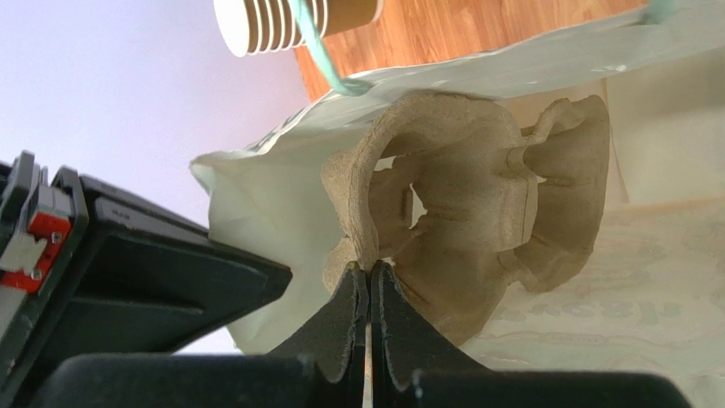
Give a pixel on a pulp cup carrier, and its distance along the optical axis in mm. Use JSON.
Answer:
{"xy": [464, 200], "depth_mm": 172}

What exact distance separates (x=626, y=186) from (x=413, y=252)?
265 mm

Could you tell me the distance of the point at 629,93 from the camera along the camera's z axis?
339 millimetres

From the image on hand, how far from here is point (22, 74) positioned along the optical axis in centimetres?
61.1

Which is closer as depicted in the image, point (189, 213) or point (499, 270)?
point (499, 270)

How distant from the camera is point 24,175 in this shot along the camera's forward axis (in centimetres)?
12.2

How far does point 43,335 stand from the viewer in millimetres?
123

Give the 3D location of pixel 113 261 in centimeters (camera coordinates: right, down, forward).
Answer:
(-7.4, 1.7, 13.3)

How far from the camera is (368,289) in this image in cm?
11.5

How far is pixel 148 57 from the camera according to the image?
689 mm

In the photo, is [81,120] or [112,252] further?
[81,120]

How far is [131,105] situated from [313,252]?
1.960ft

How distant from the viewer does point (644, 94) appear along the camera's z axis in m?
0.33

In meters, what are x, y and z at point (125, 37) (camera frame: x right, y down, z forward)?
(-0.353, -0.247, 0.675)

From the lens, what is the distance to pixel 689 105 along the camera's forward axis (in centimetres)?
31.4

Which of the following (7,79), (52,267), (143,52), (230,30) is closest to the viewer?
(52,267)

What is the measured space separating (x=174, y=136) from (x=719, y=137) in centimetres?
67.4

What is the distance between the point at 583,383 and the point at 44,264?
0.12 m
